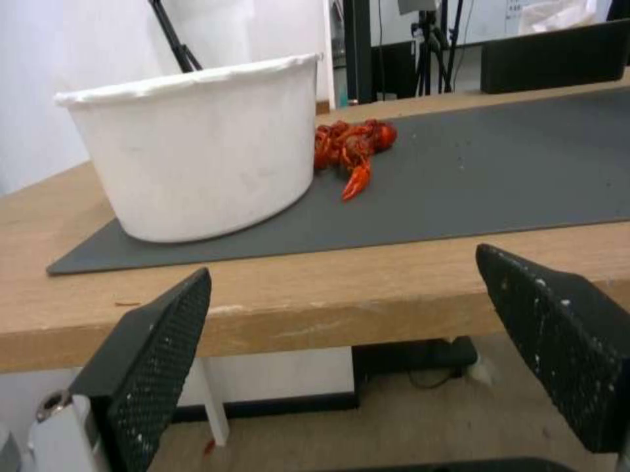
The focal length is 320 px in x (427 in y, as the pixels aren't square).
Need depth of the spot at column 490, row 377 from the camera. (Unit: m) Tell me briefly. Roughly 1.093 m from the viewpoint.
Let me know the depth of the spot at column 305, row 278. (Unit: m) Answer in a sentence. I'd say 0.189 m.
Give me the range from the camera to the spot at column 509, row 403. (Unit: m) Answer in a sentence. It's roughly 1.028 m from the lens.
Is the spot at column 416, row 358 nearer to the point the photo was taken from than the spot at column 417, row 41? (Y/N) Y.
Now find how far the spot at column 490, row 377 is from the spot at column 417, row 41. (Unit: m) Tell me briefly. Close to 2.021 m.
